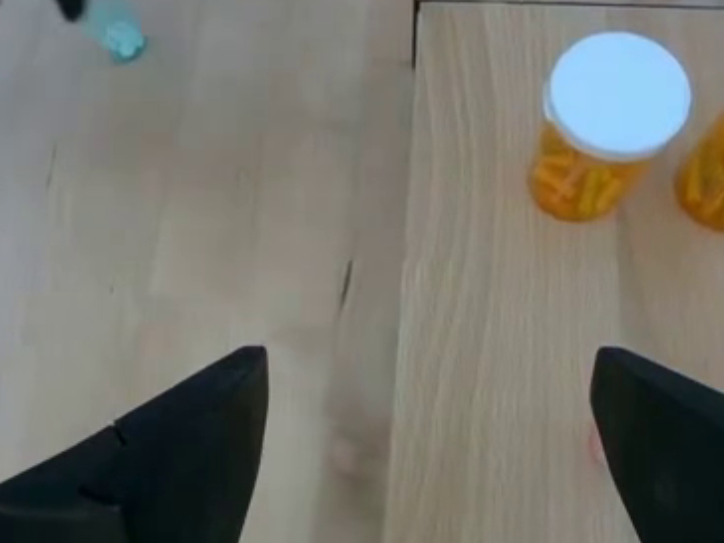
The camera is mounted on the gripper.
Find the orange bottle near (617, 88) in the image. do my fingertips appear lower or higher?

lower

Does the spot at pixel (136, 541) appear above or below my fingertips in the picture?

below

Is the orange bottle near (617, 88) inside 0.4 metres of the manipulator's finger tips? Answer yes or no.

yes

